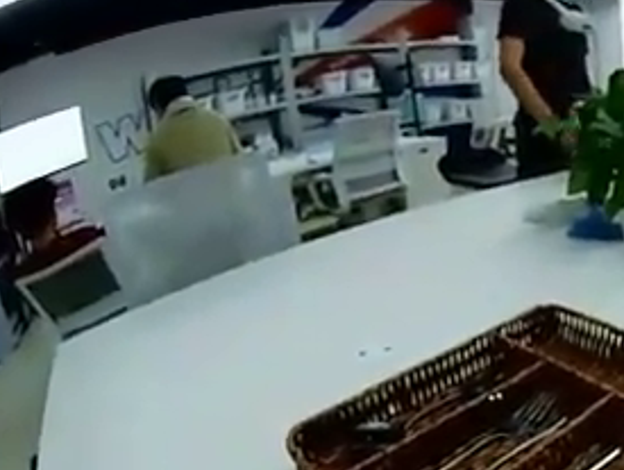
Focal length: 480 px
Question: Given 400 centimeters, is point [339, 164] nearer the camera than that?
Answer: yep

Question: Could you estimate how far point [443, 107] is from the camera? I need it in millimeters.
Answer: roughly 5477 millimeters

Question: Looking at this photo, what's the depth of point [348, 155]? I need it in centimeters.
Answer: roughly 290.9 centimeters

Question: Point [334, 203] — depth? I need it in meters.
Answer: roughly 3.172 meters

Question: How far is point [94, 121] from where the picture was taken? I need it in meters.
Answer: roughly 4.977 meters

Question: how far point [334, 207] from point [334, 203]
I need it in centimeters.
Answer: roughly 6.4 centimeters

